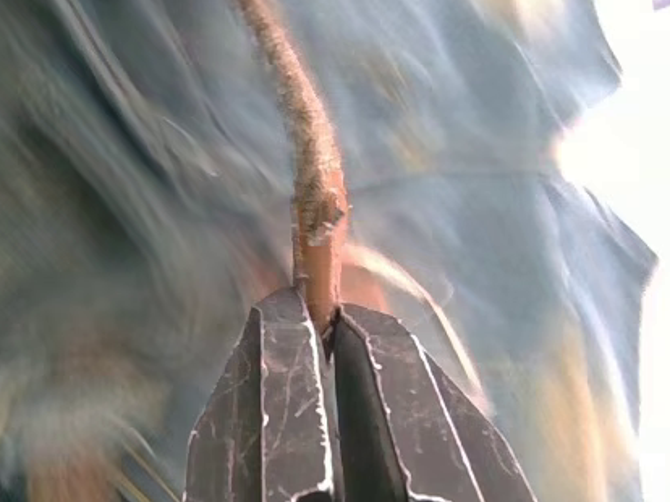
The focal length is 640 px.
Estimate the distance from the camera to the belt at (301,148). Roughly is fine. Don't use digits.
ten centimetres
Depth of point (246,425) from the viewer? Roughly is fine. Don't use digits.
seven centimetres
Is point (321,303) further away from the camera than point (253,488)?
yes
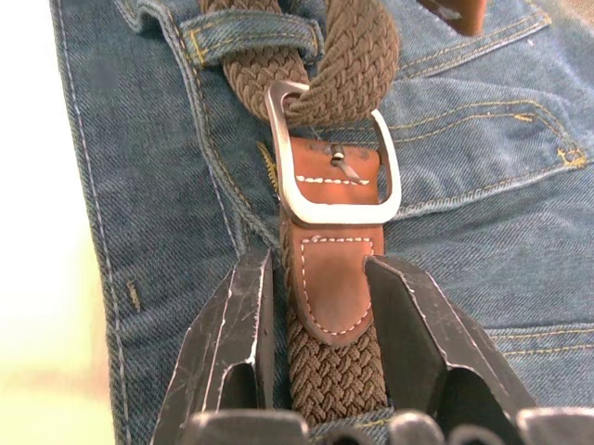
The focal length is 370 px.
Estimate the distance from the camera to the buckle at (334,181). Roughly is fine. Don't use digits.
twelve centimetres
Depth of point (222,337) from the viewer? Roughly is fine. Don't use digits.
six centimetres
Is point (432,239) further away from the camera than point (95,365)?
yes
